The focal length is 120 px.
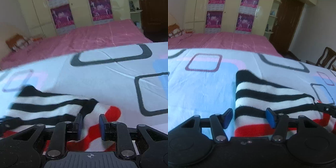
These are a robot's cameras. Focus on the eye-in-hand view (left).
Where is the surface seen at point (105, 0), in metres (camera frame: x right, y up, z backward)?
(0.356, 1.495, -1.862)

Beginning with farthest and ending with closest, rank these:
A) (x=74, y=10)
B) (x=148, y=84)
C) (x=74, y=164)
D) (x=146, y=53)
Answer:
(x=74, y=10) → (x=146, y=53) → (x=148, y=84) → (x=74, y=164)

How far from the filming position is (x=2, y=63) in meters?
1.395

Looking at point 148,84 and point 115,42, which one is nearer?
point 148,84

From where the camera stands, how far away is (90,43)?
1116 mm

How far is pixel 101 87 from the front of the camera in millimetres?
270

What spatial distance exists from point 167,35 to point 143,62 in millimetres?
2638

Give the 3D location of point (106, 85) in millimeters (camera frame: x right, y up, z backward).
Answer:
(49, -3, -272)

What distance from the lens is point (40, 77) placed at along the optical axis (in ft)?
1.213

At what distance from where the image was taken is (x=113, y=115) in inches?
6.47

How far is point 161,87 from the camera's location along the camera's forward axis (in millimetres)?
222

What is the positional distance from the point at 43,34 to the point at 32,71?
224.1 cm

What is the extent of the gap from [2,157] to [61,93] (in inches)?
9.64

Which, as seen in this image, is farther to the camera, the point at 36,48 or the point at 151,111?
the point at 36,48

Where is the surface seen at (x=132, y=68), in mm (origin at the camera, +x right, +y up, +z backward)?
(121, 38, -293)

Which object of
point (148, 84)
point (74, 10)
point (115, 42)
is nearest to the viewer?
point (148, 84)

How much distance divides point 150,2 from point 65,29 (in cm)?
196.5

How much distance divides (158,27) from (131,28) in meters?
1.815

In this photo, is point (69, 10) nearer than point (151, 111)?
No

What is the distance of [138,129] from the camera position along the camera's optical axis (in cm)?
7.9

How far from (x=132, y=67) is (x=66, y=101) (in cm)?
19.9

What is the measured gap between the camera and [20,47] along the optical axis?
66.78 inches

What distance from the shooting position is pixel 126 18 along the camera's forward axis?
2.034m
